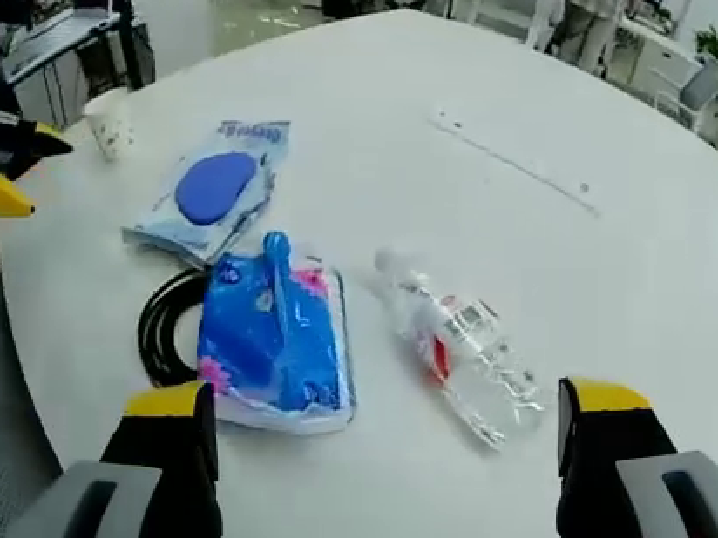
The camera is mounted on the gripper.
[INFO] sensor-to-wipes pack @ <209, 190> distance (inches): 13.6
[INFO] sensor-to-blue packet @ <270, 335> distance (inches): 8.8
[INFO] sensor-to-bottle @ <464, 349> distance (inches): 8.5
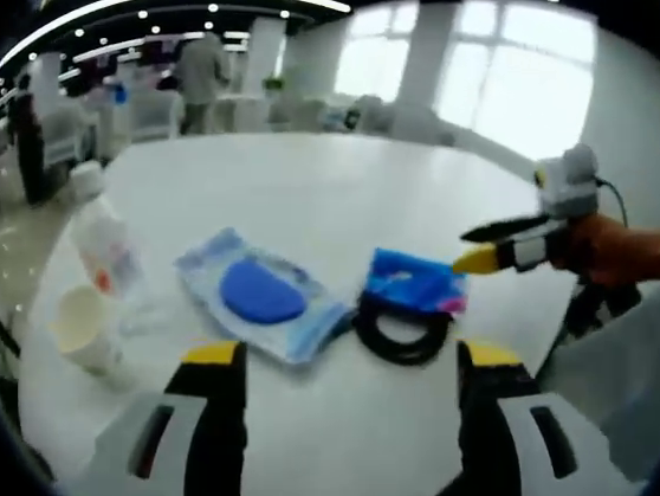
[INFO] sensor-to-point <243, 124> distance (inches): 98.2
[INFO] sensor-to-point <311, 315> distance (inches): 10.3
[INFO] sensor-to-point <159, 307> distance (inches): 9.3
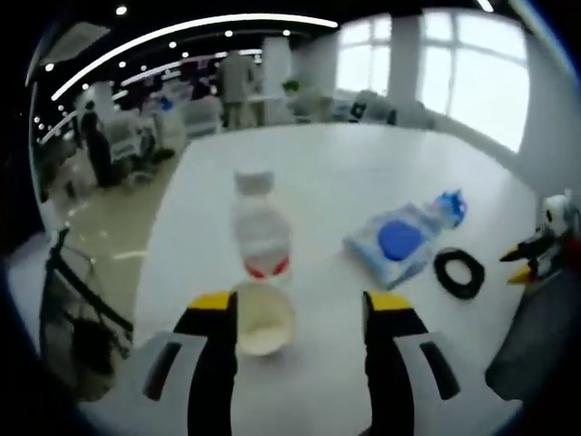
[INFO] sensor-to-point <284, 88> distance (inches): 115.1
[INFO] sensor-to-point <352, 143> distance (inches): 29.3
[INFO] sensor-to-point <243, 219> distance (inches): 5.8
